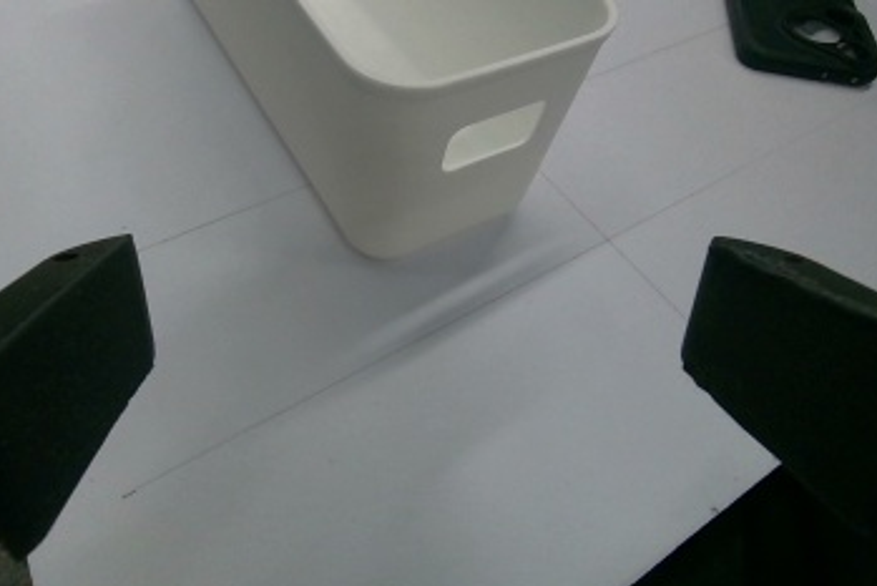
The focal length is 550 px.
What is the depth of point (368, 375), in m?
0.205
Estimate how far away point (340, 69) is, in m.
0.157
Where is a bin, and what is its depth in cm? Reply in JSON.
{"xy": [413, 91], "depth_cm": 14.8}
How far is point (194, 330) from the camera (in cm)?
21.0
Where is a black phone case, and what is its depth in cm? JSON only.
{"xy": [775, 31], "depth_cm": 32.8}
